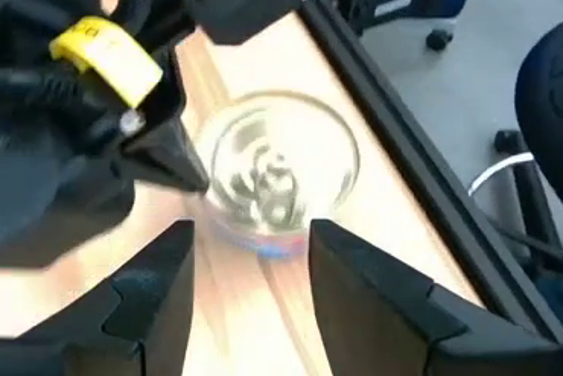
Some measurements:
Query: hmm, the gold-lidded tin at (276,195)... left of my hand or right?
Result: Should be right.
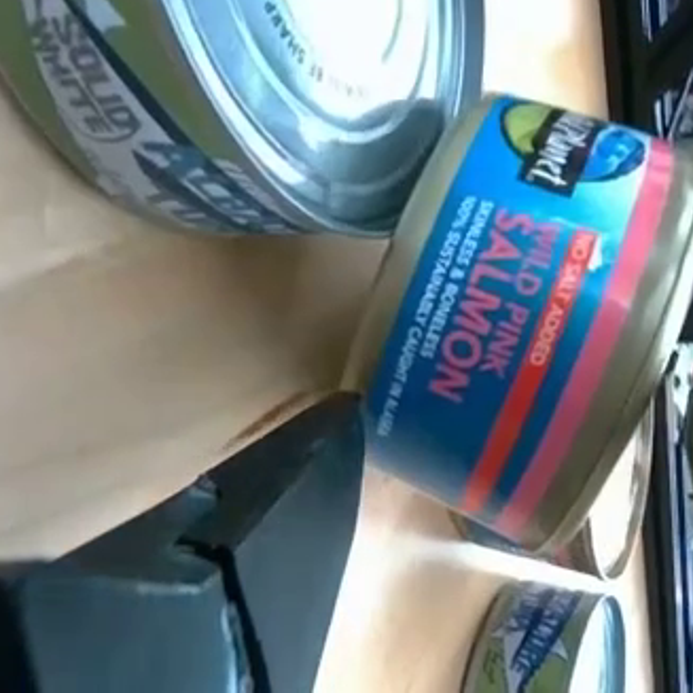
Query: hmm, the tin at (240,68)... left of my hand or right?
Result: Should be left.
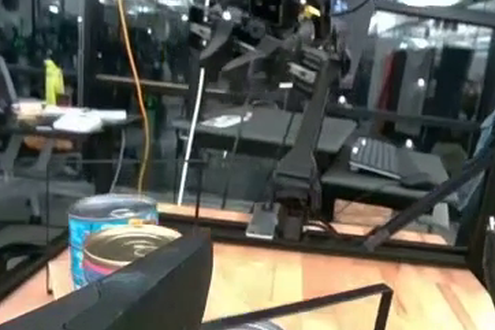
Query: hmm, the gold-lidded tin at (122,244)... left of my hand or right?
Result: Should be left.
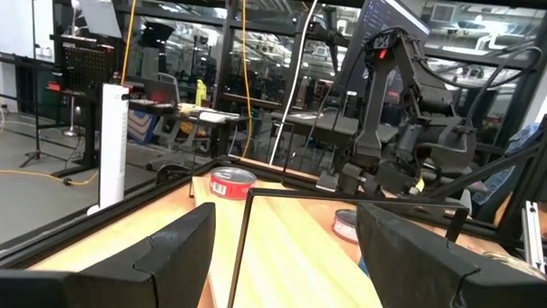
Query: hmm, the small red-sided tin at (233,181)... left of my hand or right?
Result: Should be left.
